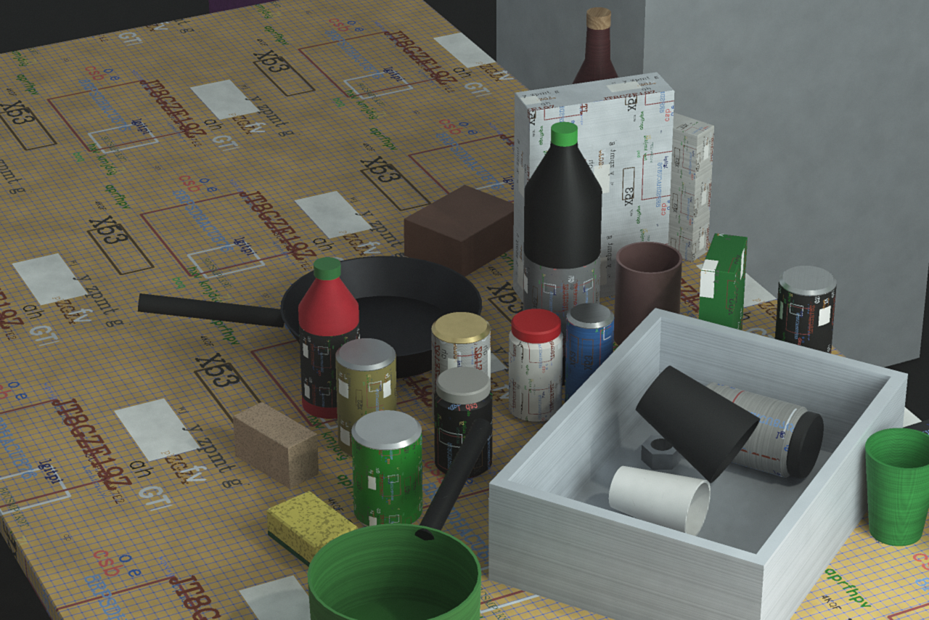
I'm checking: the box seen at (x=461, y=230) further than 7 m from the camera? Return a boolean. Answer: false
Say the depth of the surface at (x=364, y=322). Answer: 3.15 m
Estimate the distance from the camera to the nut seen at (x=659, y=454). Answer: 2.87 m
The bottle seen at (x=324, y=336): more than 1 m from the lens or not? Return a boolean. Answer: true
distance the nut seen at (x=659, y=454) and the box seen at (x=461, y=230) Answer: 0.51 m
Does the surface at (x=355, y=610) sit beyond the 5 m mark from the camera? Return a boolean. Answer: false
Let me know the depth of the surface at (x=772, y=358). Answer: 2.89 m
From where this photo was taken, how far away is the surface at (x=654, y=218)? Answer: 3.18 m
